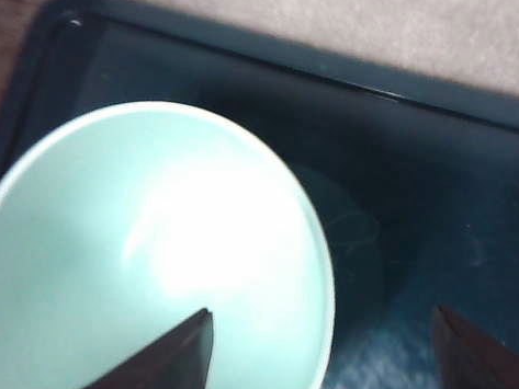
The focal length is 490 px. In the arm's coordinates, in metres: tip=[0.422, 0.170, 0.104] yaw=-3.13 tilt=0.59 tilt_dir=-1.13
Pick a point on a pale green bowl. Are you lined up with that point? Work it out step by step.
Pale green bowl: at (149, 214)
Where the gripper would land: (333, 320)
Offset right in the picture ≈ -0.085 m
Offset up in the picture ≈ 0.037 m
Picture right, in the arm's axes = (cos(yaw), sin(yaw)) = (cos(-3.13), sin(-3.13)) = (-1.000, -0.012)
Picture up, in the arm's axes = (-sin(yaw), cos(yaw)) = (0.012, -1.000)
Move = offset right × picture right + offset up × picture up = -0.085 × (-1.000, -0.012) + 0.037 × (0.012, -1.000) = (0.085, -0.036) m
Target = tip + move = (0.422, 0.170) + (0.085, -0.036) = (0.507, 0.134) m
Distance to move = √(0.085² + (-0.036)²) = 0.092 m
Lined up (within 0.02 m)? 0.092 ≥ 0.02, so no
